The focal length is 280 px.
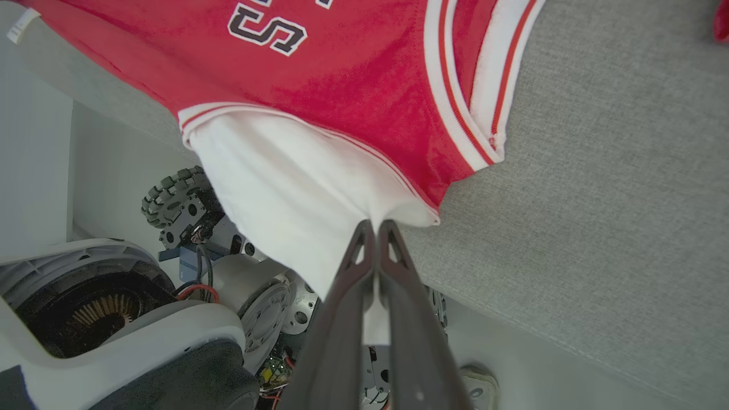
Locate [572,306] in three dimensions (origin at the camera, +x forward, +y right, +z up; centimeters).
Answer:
(17.1, 13.0, -6.4)

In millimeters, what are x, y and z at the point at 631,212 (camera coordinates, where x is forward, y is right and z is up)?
(148, 146, -5)

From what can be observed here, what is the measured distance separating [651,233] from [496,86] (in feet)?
0.382

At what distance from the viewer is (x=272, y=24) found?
192mm

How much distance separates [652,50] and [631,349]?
0.559 feet

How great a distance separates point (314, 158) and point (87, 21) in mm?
264

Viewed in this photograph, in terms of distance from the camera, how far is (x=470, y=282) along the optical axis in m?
0.194

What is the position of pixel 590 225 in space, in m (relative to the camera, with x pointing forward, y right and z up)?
(0.157, 0.129, -0.012)

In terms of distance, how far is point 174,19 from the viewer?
220mm

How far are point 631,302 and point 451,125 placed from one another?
0.148 meters

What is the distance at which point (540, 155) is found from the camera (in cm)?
15.7

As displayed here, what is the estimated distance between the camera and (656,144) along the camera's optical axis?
13.7 centimetres

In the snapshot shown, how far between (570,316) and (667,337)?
2.05 inches

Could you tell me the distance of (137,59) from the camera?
0.204 meters

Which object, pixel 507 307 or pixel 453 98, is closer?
pixel 453 98

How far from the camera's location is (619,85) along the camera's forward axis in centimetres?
13.8

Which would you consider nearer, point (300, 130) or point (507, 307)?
point (300, 130)

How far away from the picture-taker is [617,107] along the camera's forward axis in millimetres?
140

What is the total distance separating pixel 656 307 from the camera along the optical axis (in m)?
0.153

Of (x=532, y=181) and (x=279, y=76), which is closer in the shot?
(x=532, y=181)

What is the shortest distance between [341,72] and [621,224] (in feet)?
0.608
